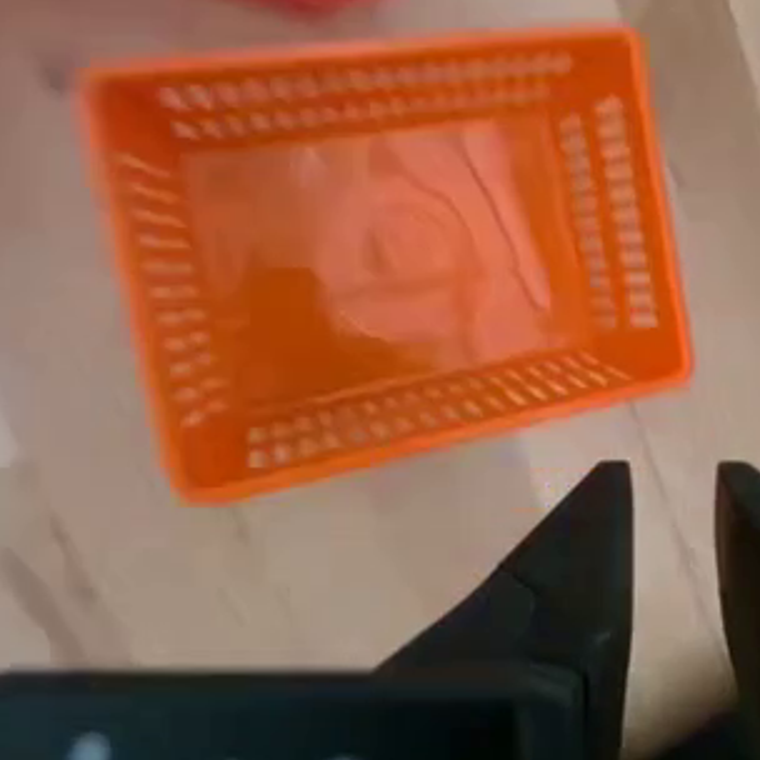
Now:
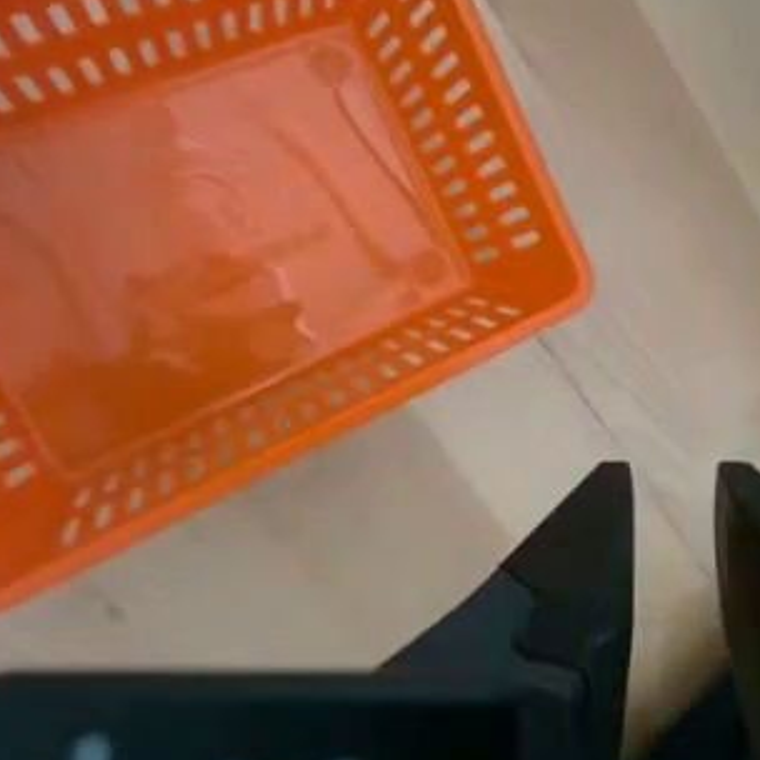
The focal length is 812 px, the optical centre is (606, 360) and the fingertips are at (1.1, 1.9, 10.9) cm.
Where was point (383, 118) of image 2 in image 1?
[552, 194]
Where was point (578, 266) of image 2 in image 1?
[684, 352]
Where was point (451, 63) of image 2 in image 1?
[624, 172]
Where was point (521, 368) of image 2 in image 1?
[611, 427]
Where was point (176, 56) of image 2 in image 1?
[416, 114]
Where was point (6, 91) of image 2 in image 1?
[292, 117]
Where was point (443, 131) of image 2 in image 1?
[600, 218]
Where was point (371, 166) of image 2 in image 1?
[529, 230]
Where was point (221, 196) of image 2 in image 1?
[411, 224]
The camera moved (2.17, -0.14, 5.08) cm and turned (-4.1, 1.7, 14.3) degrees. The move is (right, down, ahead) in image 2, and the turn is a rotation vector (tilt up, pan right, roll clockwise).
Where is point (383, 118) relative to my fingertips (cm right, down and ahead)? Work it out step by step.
Same point in image 1: (552, 194)
Lens distortion: small
With the camera's turn undone = (552, 194) rotated by (4.1, -1.7, -14.3) degrees = (479, 154)
Shift in x = 479 - 383 = 96 px
Pixels from centre = 479 - 606 = -127 px
Depth = (focal length * move right - pixels from centre * move ahead) / shift = (812 * 2.17 - (-127) * 5.08) / 96 = (1762.04 - (-645.16)) / 96 = 2407.2 / 96 = 25.1 cm
Right of the camera = (x - centre x) * depth / focal length = (383 - 606) * 25.1 / 812 = -6.9 cm
Down from the camera = (y - centre y) * depth / focal length = (118 - 360) * 25.1 / 812 = -7.5 cm
From the fingertips = (right, down, depth) - fingertips = (-6.9, -7.5, 25.1) - (1.1, 1.9, 10.9) = (-8.0, -9.4, 14.2) cm
Between the fingers? no
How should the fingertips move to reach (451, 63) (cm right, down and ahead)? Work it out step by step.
Same point in image 1: (624, 172)
Lens distortion: small
With the camera's turn undone = (624, 172) rotated by (4.1, -1.7, -14.3) degrees = (545, 115)
Shift in x = 545 - 451 = 94 px
Pixels from centre = 545 - 606 = -61 px
Depth = (focal length * move right - pixels from centre * move ahead) / shift = (812 * 2.17 - (-61) * 5.08) / 94 = (1762.04 - (-309.88)) / 94 = 2071.92 / 94 = 22.0 cm
Right of the camera = (x - centre x) * depth / focal length = (451 - 606) * 22.0 / 812 = -4.2 cm
Down from the camera = (y - centre y) * depth / focal length = (63 - 360) * 22.0 / 812 = -8.0 cm
From the fingertips = (right, down, depth) - fingertips = (-4.2, -8.0, 22.0) - (1.1, 1.9, 10.9) = (-5.3, -9.9, 11.1) cm
Between the fingers? no
